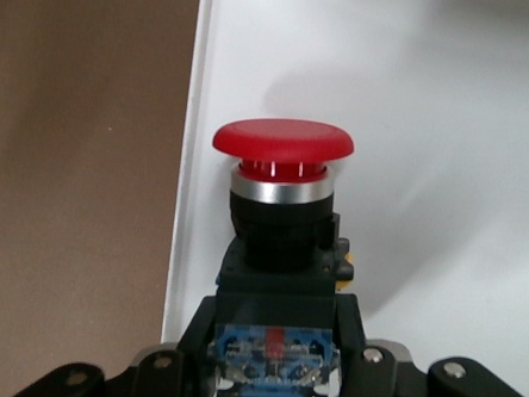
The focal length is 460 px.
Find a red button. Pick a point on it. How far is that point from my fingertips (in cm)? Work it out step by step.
Where the fingertips would meet: at (278, 319), depth ≈ 16.4 cm
Red button: at (278, 149), depth ≈ 11.8 cm
Ahead = object depth − fingertip depth = 11.8 − 16.4 = -4.6 cm
Right of the fingertips ≈ 0.3 cm
Down from the fingertips ≈ -6.0 cm
Distance = √(ahead² + right² + down²) = √((-4.6)² + 0.3² + (-6.0)²) = 7.6 cm
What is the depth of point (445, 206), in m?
0.16
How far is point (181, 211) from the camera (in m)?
0.15
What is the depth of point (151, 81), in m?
0.30
